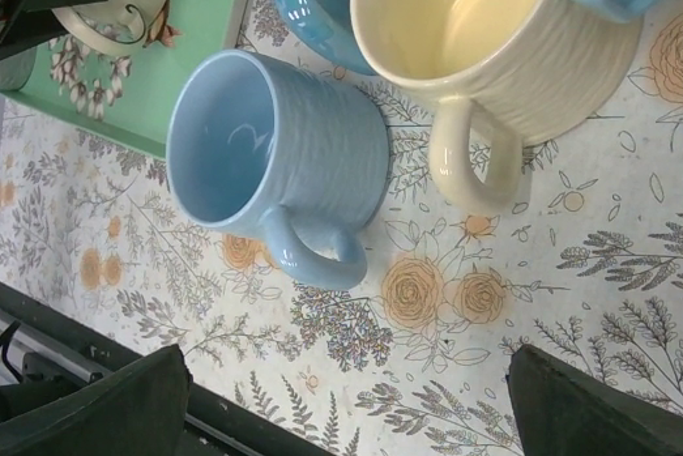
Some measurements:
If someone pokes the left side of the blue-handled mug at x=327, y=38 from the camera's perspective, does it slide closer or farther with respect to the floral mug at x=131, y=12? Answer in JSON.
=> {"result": "farther"}
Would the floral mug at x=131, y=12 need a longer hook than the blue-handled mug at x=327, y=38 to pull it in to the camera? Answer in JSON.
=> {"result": "yes"}
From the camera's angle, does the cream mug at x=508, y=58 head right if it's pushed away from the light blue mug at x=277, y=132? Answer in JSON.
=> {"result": "yes"}
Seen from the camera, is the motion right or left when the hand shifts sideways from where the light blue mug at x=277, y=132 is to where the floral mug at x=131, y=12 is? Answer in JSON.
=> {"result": "left"}
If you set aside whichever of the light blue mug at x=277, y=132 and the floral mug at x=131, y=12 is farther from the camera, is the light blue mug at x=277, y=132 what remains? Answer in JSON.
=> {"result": "yes"}
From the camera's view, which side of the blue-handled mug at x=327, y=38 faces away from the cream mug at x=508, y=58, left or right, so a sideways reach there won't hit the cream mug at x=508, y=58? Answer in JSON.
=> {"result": "left"}
